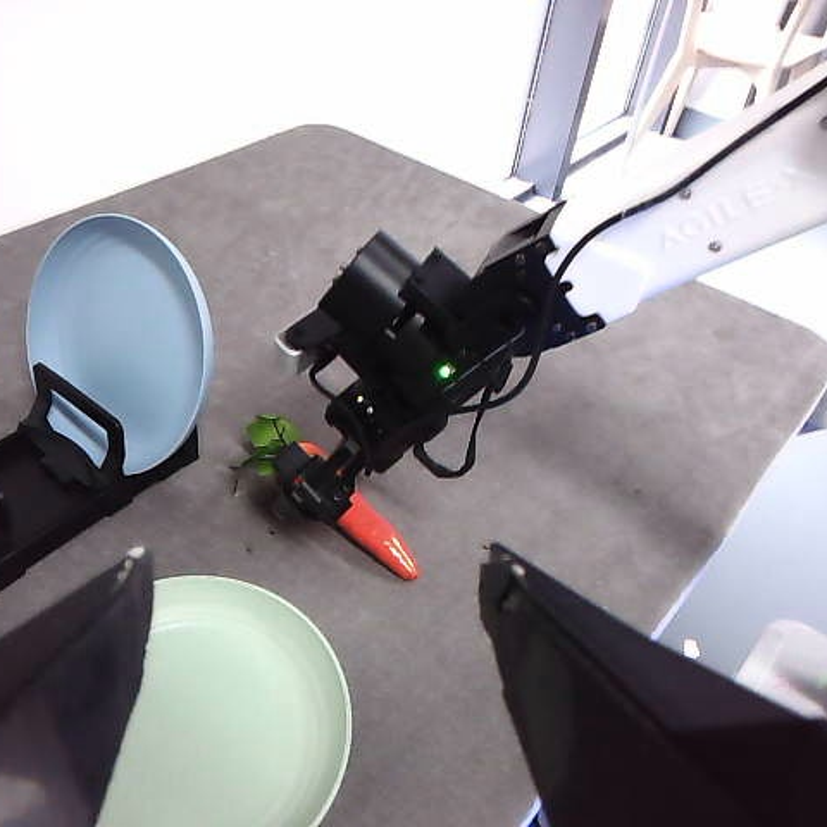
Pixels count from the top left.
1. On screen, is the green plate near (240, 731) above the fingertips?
No.
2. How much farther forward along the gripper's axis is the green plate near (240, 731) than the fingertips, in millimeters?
About 271 mm, forward only.
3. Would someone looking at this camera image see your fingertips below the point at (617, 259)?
Yes.
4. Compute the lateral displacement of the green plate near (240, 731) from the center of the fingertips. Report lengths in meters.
Maybe 0.049 m to the left.
